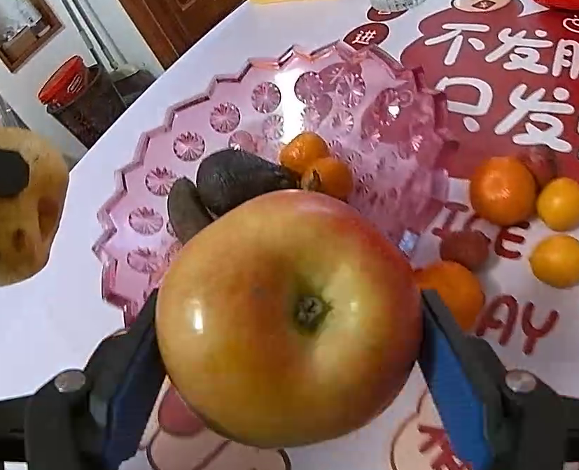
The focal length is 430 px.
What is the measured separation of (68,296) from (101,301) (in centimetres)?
5.5

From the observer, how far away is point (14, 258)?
15.3 cm

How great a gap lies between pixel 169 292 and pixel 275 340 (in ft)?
0.087

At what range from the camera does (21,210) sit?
0.497 ft

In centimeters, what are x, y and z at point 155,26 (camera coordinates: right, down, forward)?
(-43.9, -66.5, 121.9)

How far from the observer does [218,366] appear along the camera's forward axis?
0.278ft

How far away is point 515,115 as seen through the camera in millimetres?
317

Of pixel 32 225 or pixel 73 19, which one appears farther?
pixel 73 19

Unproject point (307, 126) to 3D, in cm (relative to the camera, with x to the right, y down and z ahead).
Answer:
(1.6, -9.7, 37.4)

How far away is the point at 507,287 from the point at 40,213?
26.4 cm

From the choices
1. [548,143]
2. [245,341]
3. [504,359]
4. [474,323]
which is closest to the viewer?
[245,341]

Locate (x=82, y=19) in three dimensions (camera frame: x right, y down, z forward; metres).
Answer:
(-0.760, -0.755, 1.274)

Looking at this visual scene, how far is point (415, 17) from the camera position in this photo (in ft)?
1.480

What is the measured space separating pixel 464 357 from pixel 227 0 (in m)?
1.677

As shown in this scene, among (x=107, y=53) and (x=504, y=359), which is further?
(x=107, y=53)

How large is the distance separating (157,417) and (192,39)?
134.8cm

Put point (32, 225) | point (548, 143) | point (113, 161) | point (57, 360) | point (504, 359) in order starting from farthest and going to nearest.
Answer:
point (113, 161) > point (57, 360) > point (548, 143) > point (504, 359) > point (32, 225)

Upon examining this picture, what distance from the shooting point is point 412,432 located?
0.224 metres

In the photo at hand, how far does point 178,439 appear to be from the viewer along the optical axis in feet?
0.898

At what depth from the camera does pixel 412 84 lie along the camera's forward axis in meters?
0.285

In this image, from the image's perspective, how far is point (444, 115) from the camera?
255mm

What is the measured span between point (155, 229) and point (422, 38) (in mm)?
344
